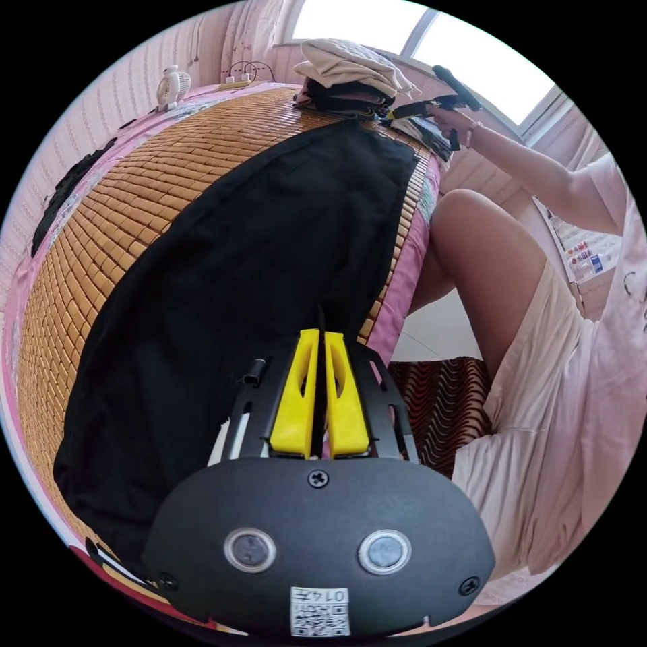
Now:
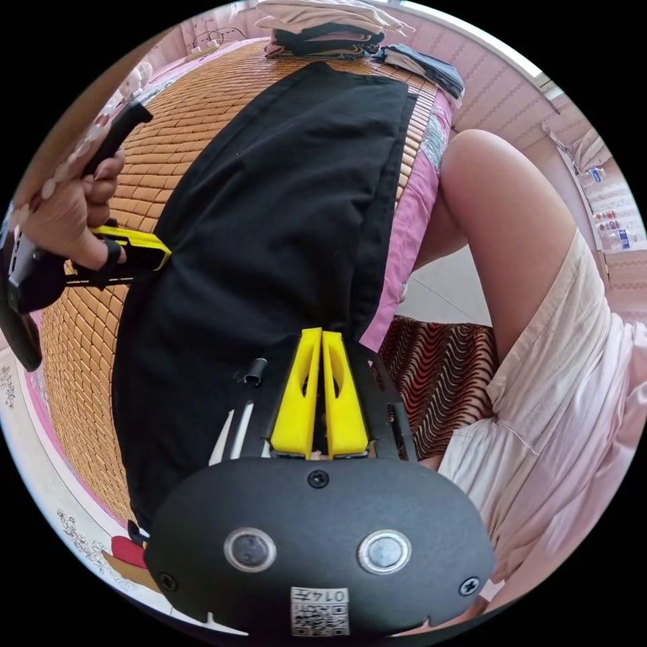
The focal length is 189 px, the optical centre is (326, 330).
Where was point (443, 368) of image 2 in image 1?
[437, 399]
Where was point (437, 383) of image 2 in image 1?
[432, 414]
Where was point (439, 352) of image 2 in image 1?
[432, 385]
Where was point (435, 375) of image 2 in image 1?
[430, 406]
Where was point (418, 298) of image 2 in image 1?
[405, 347]
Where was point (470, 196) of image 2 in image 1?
[455, 246]
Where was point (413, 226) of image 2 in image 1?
[411, 270]
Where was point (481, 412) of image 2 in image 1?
[479, 432]
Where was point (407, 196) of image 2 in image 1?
[407, 245]
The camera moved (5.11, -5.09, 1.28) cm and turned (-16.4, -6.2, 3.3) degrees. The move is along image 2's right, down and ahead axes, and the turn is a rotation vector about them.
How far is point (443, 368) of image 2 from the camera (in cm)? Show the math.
In image 1: (437, 399)
Lens distortion: too large to triangulate
Depth ≈ 37.6 cm
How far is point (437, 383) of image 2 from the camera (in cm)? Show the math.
In image 1: (432, 414)
Lens distortion: too large to triangulate
Depth ≈ 38.5 cm
